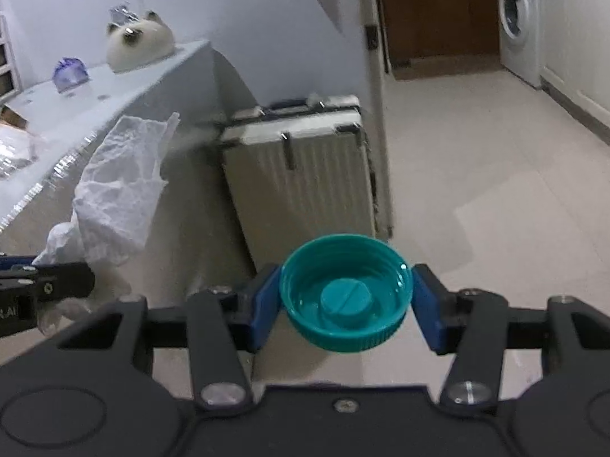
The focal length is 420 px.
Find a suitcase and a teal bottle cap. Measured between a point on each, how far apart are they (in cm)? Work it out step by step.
Suitcase: at (302, 174), depth ≈ 99.7 cm
Teal bottle cap: at (347, 300), depth ≈ 13.4 cm
Offset in the image plane ≈ 11.8 cm
Depth offset = 99.7 - 13.4 = 86.3 cm
Straight-line distance = sqrt(offset in the image plane^2 + depth offset^2) = sqrt(11.8^2 + 86.3^2) = 87.1 cm
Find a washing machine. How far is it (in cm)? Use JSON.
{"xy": [519, 18], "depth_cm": 237.3}
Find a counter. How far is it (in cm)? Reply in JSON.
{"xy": [76, 117], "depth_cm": 61.5}
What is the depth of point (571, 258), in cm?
119.1
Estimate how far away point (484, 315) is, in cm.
8.6
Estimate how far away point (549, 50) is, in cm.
217.6
